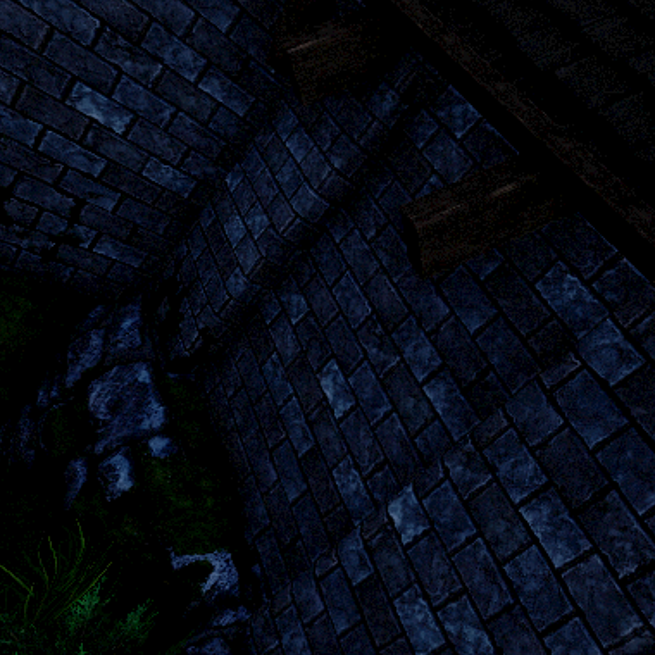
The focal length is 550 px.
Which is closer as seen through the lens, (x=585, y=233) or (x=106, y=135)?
(x=585, y=233)

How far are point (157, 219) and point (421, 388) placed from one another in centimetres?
279

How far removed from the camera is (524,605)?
6.25 ft

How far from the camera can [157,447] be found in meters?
3.72

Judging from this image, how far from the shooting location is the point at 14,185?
13.6 feet

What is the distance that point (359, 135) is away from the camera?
3.45 meters

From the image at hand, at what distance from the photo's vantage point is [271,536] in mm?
3276

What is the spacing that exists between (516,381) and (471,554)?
2.65ft

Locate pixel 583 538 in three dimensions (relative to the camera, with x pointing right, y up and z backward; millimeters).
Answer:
(936, -770, -1835)

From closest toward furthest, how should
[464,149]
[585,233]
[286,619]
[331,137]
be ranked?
[585,233]
[286,619]
[464,149]
[331,137]

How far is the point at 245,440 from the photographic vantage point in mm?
3712

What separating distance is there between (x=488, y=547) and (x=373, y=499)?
0.85 m

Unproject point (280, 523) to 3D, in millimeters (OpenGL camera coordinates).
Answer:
(-281, -1191, -3259)

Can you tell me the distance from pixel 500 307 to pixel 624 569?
4.33 feet

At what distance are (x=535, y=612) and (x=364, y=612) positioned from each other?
848 mm

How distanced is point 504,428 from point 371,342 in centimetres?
113

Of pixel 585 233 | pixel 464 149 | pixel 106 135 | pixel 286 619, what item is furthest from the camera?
pixel 106 135

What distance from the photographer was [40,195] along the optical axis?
13.9ft

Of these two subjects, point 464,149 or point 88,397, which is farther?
point 88,397

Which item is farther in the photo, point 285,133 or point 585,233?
point 285,133

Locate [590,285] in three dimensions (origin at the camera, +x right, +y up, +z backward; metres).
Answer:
(1.15, 0.18, -2.34)

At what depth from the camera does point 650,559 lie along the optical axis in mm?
1663

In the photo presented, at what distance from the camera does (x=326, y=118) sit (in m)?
3.70
